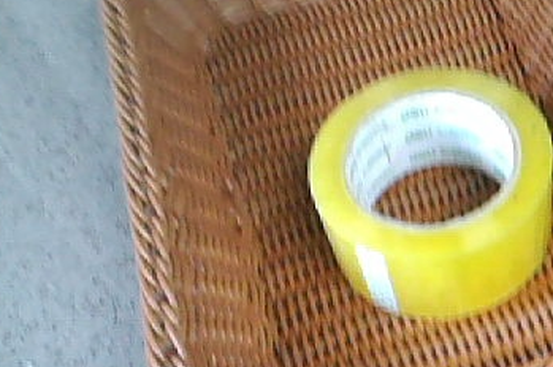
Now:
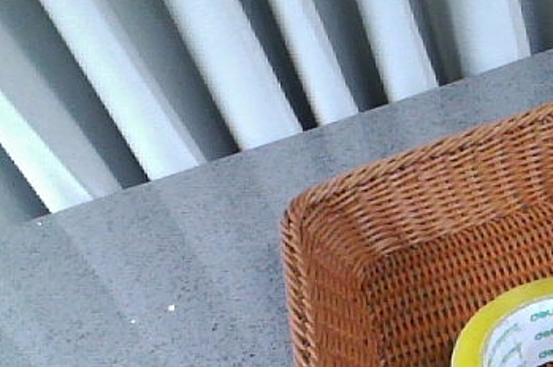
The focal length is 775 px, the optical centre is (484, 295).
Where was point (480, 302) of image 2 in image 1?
[346, 92]
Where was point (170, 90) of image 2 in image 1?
out of view
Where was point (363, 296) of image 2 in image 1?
[208, 74]
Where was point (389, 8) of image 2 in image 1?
out of view
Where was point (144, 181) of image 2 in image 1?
out of view
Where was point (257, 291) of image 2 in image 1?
[78, 58]
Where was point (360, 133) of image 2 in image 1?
out of view
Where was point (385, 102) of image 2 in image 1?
out of view
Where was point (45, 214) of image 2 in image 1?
out of view
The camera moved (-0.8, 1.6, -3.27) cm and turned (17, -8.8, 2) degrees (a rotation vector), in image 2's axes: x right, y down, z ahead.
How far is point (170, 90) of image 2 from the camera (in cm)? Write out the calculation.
Same point in image 1: out of view, so can't triangulate
Depth ≈ 68.4 cm
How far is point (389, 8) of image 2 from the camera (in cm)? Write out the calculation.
Same point in image 1: out of view, so can't triangulate
Depth ≈ 67.5 cm
